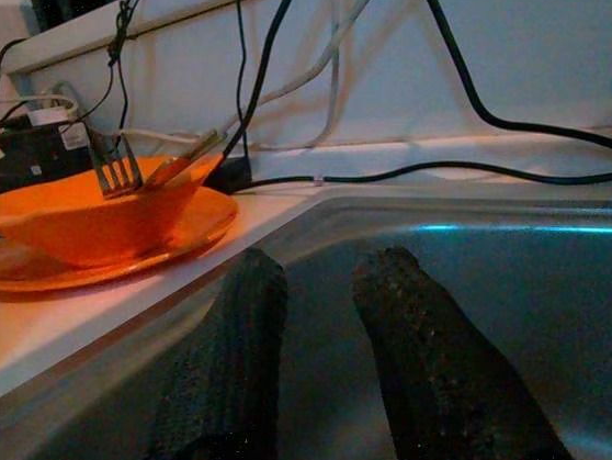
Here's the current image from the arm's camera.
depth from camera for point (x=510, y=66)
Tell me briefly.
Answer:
The camera is separated from point (x=510, y=66) by 0.342 m.
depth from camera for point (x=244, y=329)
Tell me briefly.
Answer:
The camera is separated from point (x=244, y=329) by 0.072 m.
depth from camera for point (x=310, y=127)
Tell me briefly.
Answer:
The camera is separated from point (x=310, y=127) by 0.467 m.
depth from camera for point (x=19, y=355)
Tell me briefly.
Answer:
The camera is separated from point (x=19, y=355) by 0.237 m.
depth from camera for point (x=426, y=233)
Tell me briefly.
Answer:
The camera is separated from point (x=426, y=233) by 0.322 m.
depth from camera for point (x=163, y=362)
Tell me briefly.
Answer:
The camera is separated from point (x=163, y=362) by 0.232 m.
